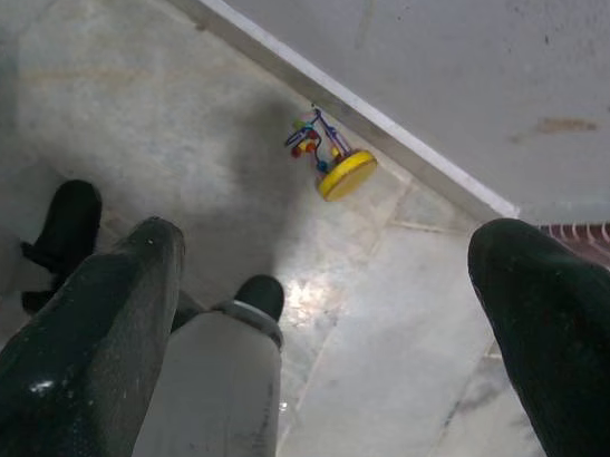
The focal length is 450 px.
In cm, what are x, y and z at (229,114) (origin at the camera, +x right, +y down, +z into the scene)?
(-10.9, -16.2, 63.5)

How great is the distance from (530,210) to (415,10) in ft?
0.990

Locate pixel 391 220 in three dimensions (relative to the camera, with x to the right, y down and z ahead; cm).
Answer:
(12.4, -1.3, 65.7)

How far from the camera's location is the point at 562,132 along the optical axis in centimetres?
36.4

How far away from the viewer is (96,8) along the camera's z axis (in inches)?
24.72

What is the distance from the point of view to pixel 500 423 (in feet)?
2.233

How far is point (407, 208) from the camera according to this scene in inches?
25.97

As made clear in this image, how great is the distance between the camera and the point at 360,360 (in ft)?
2.163

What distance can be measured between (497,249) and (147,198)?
0.597 m

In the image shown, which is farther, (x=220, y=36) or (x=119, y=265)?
(x=220, y=36)

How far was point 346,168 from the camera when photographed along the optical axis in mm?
568

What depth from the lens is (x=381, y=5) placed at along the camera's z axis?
14.10 inches

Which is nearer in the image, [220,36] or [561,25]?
[561,25]

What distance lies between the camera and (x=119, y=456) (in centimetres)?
7.1

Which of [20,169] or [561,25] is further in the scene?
[20,169]

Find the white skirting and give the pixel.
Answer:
(265,46)

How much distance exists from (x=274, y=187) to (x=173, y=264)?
1.815ft

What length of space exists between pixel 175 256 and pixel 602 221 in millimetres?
483
